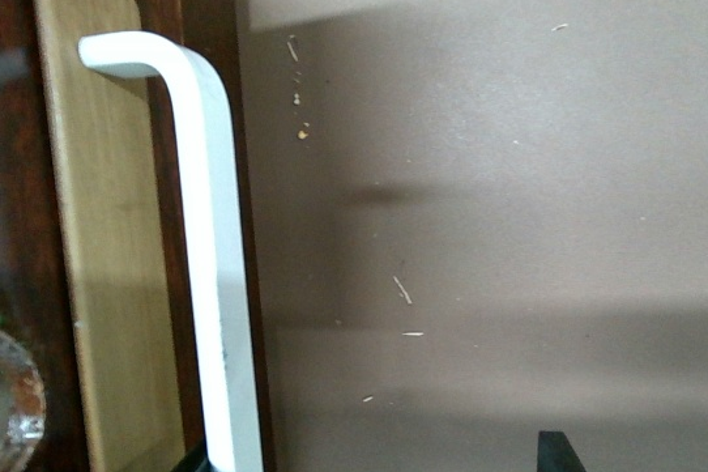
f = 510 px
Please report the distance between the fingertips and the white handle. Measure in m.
It measures 0.138 metres.
